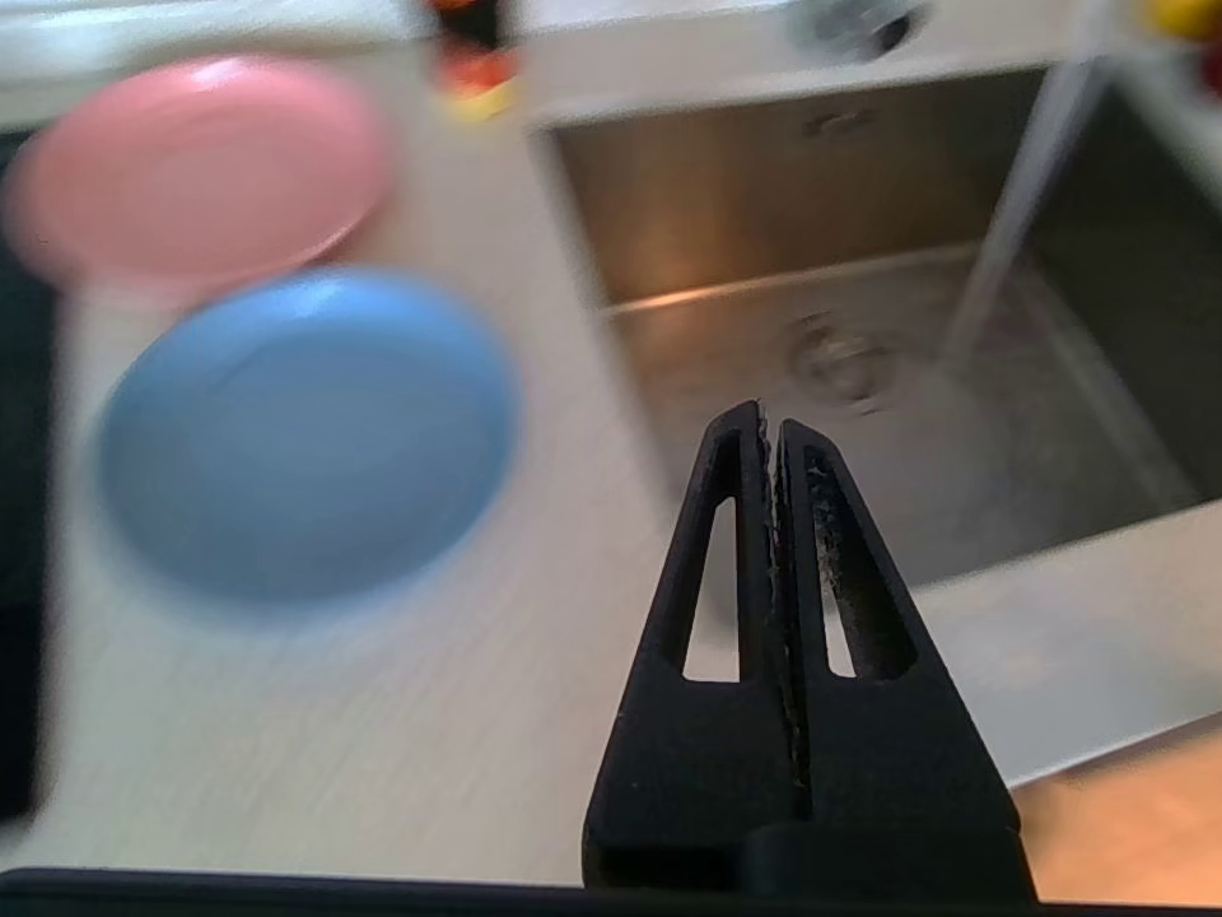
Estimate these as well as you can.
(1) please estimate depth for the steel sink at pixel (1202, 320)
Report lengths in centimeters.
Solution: 65.4 cm.
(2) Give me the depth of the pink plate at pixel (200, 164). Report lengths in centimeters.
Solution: 51.8 cm.
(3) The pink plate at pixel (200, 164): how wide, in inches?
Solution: 8.9 in.
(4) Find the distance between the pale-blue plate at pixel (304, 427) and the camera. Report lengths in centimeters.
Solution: 43.8 cm.
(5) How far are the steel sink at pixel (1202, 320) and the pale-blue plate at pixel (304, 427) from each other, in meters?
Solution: 0.663 m.
